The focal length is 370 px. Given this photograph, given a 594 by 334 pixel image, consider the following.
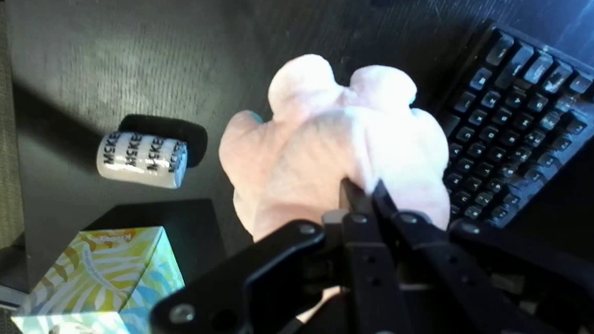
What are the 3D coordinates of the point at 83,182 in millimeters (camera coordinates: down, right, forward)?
(18, -253, 446)

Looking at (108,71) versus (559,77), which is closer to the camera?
(559,77)

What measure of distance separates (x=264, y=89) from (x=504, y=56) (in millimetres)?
221

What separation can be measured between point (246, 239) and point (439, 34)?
1.061ft

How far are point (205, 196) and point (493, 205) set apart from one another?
32.3 centimetres

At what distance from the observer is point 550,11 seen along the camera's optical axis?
0.341 m

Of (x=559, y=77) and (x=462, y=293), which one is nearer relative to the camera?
(x=462, y=293)

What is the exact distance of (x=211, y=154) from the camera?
42.1cm

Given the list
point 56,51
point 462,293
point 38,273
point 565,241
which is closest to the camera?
point 462,293

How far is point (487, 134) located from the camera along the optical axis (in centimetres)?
35.9

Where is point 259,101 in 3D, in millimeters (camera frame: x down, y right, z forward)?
(-67, -39, 388)

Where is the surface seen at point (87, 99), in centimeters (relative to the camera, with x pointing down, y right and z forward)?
(-7.0, -21.9, 39.3)

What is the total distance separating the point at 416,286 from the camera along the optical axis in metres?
0.106

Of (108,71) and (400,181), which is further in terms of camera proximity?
(108,71)

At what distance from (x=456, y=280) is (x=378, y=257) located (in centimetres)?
2.0

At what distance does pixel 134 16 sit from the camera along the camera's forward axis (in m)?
0.348

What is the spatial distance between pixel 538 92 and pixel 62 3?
438 mm

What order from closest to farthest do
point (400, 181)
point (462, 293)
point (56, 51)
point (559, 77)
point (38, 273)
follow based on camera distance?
point (462, 293), point (400, 181), point (559, 77), point (56, 51), point (38, 273)

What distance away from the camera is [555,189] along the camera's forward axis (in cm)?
43.8

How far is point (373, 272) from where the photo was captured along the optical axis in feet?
0.306

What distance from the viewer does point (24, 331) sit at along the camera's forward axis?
0.385 metres

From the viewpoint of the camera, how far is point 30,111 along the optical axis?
402 millimetres

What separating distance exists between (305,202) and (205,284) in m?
0.085
